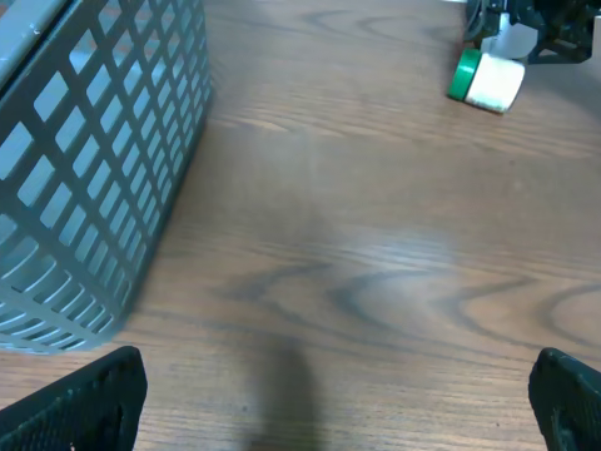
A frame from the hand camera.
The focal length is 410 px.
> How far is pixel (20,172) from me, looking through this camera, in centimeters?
19.4 centimeters
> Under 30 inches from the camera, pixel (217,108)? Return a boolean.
true
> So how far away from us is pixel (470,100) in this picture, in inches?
21.1 inches
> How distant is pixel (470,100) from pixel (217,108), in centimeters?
33.8 centimeters
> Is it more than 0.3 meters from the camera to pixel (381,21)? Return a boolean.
true
